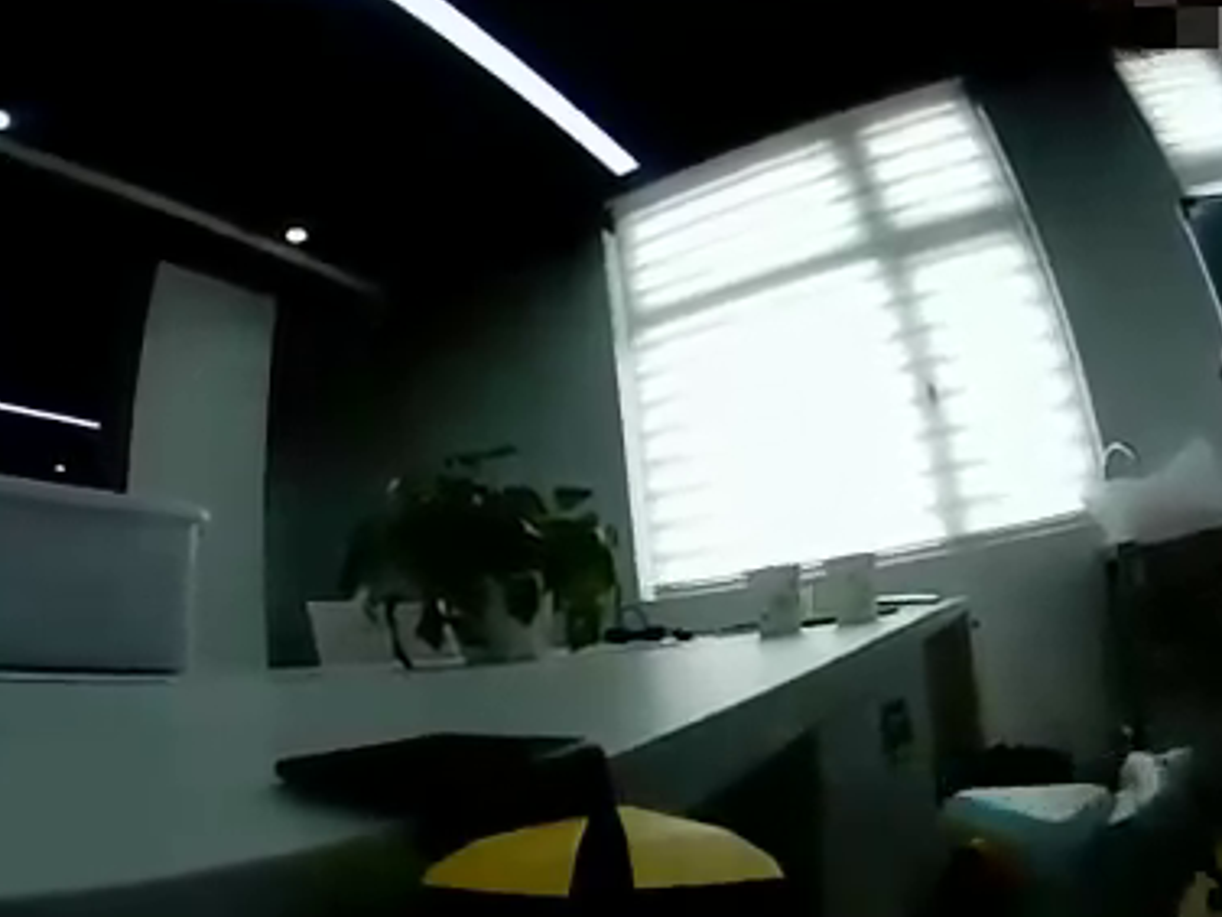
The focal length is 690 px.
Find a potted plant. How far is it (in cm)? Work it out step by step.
Location: (463, 551)
Edge pixels: (386, 511), (614, 606)
Size in the image = √((614 − 386)² + (606 − 511)²) = 247 px
True size ≈ 37.8 cm
Depth = focal length × true size ÷ size in the image = 690 × 37.8 ÷ 247 = 105.6 cm
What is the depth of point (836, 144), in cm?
244.7
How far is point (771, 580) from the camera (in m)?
0.831
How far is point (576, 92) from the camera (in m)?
2.240
